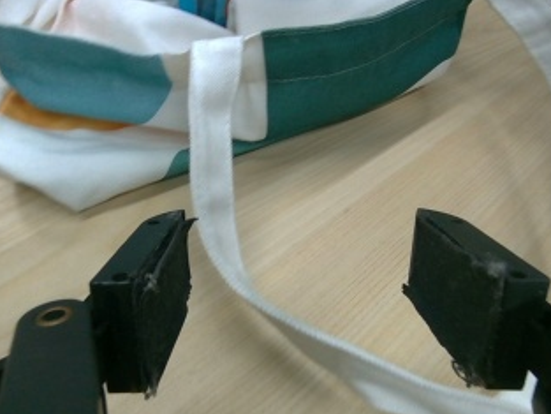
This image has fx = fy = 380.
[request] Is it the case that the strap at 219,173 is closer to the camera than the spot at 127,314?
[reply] No.
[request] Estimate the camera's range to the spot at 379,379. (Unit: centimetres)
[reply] Close to 13.4 centimetres.
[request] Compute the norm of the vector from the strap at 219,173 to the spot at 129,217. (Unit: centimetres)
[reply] Approximately 6.0 centimetres.
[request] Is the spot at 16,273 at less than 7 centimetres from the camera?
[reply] No.
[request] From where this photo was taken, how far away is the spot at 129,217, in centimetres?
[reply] It's roughly 19.1 centimetres from the lens.
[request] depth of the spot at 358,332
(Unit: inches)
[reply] It's about 6.6 inches away.
